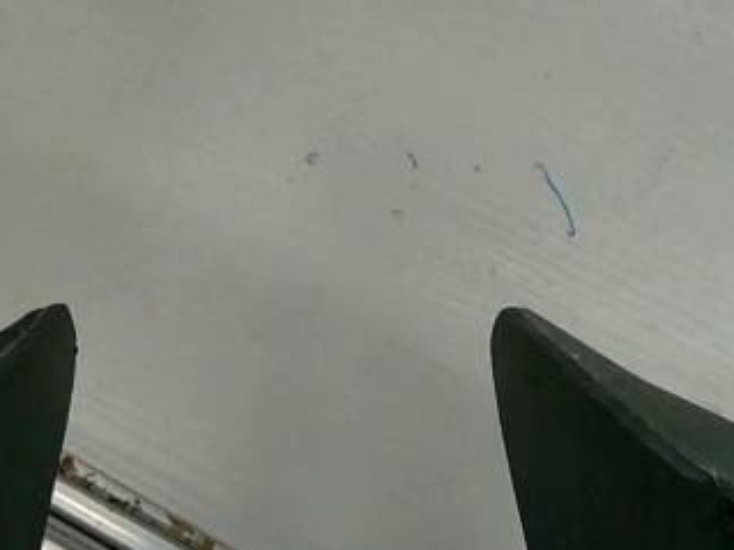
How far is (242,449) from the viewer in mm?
268

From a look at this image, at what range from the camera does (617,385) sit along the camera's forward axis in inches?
4.42

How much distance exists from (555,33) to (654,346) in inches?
3.91

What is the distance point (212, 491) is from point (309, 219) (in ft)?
0.281

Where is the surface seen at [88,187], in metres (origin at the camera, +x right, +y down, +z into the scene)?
(-0.090, -0.028, 0.286)

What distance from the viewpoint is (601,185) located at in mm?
273

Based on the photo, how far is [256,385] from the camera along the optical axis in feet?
0.888

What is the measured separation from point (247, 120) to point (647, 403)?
8.00 inches

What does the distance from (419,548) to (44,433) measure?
0.152m

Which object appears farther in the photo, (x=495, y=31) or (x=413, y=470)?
(x=495, y=31)

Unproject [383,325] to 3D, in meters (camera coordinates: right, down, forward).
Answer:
(0.004, 0.015, 0.271)

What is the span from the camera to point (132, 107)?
28.9 cm

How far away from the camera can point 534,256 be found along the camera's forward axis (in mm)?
271

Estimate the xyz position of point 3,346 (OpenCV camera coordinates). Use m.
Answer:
(-0.050, 0.010, 0.122)

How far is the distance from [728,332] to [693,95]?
0.233 feet

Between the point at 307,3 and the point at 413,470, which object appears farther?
the point at 307,3

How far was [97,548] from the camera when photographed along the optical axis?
0.267m

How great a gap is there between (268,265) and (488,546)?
10.2cm

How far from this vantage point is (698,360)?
0.862ft

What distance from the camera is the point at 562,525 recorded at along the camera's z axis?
0.119 metres

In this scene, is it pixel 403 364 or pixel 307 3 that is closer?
pixel 403 364
